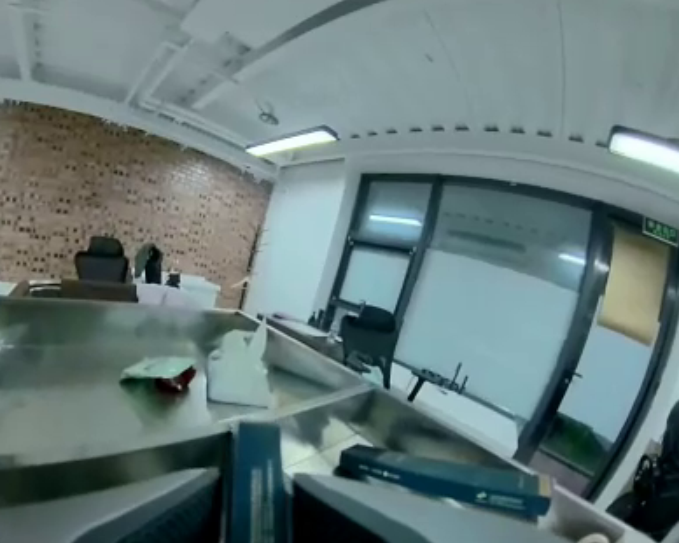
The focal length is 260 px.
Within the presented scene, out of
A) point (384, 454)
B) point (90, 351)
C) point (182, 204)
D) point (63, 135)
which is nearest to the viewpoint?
point (384, 454)

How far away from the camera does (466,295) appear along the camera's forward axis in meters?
2.688

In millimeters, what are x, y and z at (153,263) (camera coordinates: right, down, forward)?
(-1818, -165, 2249)

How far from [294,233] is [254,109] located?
5.518 feet

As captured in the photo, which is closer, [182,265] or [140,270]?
[140,270]

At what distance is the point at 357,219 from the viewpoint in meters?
3.511

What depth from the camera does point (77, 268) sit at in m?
1.639

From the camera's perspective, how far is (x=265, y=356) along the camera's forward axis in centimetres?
46.3

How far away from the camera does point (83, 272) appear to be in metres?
1.675

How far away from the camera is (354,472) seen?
0.756ft

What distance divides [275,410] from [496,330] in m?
2.788

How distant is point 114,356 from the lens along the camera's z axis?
0.297 metres

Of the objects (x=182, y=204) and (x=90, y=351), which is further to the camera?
(x=182, y=204)

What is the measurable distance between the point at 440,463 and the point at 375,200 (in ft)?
11.098

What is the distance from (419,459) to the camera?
0.228m

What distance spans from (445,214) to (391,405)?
295.0 cm

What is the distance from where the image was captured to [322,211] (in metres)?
3.595

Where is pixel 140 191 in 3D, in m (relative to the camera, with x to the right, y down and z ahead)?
(-2.382, -1.154, 2.779)

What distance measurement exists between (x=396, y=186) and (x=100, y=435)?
136.77 inches

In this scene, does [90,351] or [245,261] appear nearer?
[90,351]

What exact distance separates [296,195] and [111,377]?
3904mm

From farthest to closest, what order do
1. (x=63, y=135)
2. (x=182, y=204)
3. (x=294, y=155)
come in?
(x=294, y=155) → (x=182, y=204) → (x=63, y=135)

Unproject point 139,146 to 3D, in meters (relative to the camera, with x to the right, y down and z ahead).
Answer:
(-2.310, -1.722, 2.669)
